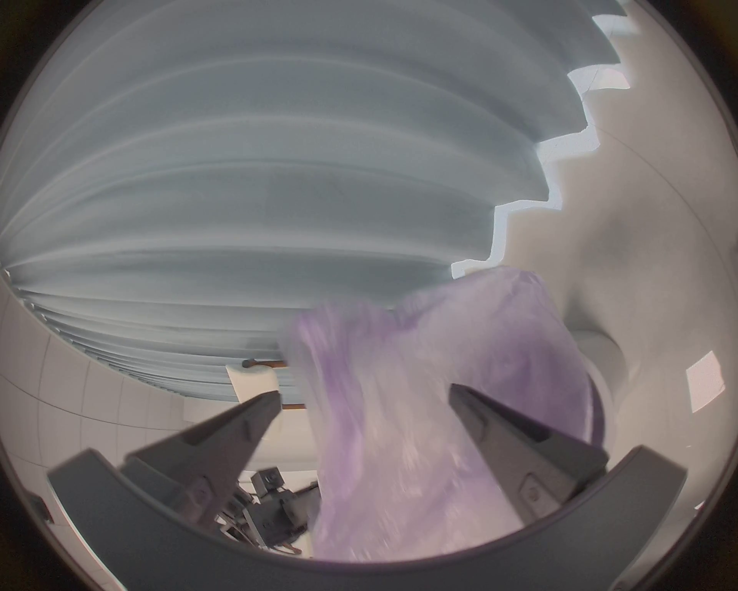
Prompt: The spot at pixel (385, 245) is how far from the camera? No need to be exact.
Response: roughly 409 millimetres

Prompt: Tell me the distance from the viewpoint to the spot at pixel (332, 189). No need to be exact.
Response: roughly 336 millimetres

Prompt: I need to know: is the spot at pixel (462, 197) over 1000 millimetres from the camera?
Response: no

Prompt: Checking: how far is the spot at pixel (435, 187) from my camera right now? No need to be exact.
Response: roughly 386 millimetres

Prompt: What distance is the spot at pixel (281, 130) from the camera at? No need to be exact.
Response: roughly 212 millimetres

